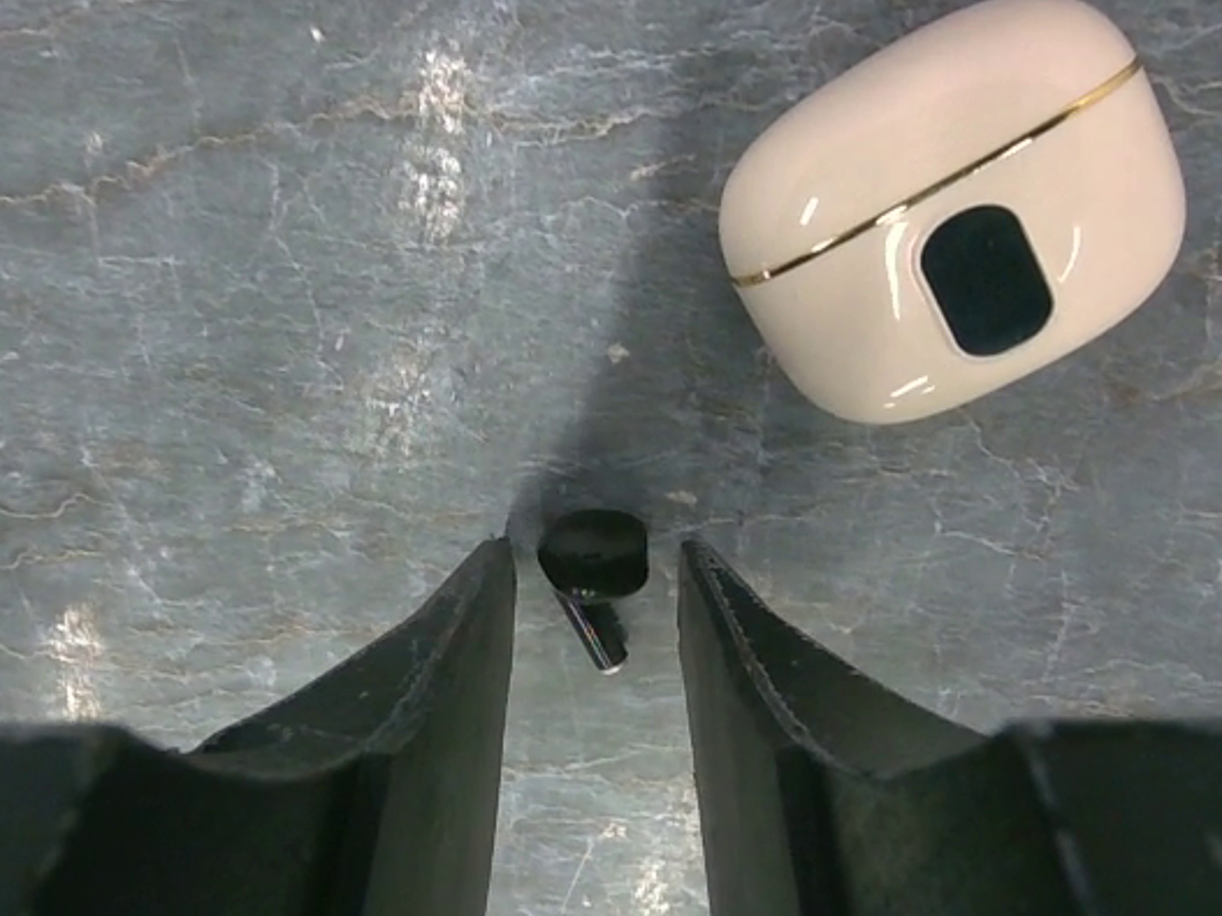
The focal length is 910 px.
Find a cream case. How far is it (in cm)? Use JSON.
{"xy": [961, 212], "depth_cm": 10.4}
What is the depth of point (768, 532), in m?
0.15
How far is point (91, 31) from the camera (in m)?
0.13
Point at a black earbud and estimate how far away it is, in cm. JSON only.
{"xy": [594, 553], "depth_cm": 14.4}
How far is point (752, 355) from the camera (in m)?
0.14
